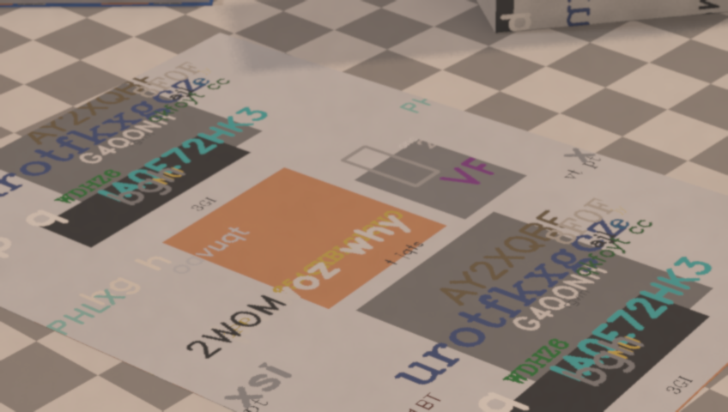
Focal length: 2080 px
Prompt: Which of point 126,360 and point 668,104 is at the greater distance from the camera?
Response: point 668,104

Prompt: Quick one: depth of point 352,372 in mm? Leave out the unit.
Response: 662

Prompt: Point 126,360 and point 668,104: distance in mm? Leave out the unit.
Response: 266

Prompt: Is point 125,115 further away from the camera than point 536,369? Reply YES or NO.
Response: YES

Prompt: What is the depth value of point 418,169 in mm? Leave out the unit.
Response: 779

